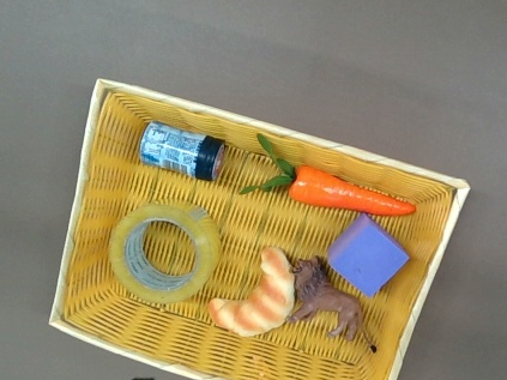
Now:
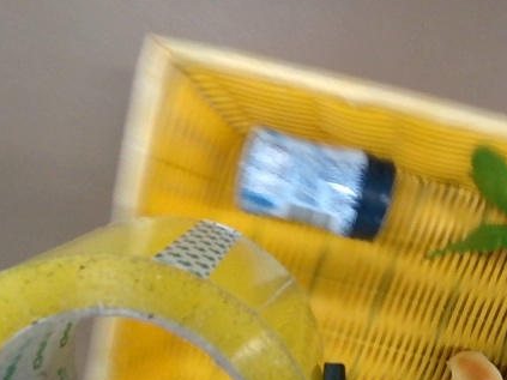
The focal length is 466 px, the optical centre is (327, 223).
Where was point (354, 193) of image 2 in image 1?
[194, 154]
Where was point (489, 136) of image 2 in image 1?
[257, 128]
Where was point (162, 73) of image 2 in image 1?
[101, 93]
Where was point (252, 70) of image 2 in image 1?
[143, 92]
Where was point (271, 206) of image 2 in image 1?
[155, 160]
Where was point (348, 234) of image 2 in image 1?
[196, 176]
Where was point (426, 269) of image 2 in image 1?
[249, 200]
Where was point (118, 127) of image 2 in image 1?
[80, 116]
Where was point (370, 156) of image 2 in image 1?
[208, 137]
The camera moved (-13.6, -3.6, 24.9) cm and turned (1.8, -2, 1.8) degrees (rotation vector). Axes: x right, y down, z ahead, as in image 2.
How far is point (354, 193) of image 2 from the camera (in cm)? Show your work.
Same point in image 1: (194, 154)
Lens distortion: small
Corrected for the turn = (194, 154) rotated by (-1.8, 2, -1.8) degrees = (210, 173)
Disparity in x = 210 − 354 = -144 px
Pixels from centre = 210 − 327 = -117 px
Depth = (focal length × move right − pixels from centre × move ahead) ÷ disparity = (466 × (-13.6) − (-117) × 24.9) ÷ (-144) = (-6337.6 − (-2913.3)) ÷ (-144) = -3424.3 ÷ (-144) = 23.8 cm
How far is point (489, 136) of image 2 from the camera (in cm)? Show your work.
Same point in image 1: (257, 128)
Lens distortion: small
Corrected for the turn = (257, 128) rotated by (-1.8, 2, -1.8) degrees = (271, 146)
Disparity in x = 271 − 489 = -218 px
Pixels from centre = 271 − 327 = -56 px
Depth = (focal length × move right − pixels from centre × move ahead) ÷ disparity = (466 × (-13.6) − (-56) × 24.9) ÷ (-218) = (-6337.6 − (-1394.4)) ÷ (-218) = -4943.2 ÷ (-218) = 22.7 cm
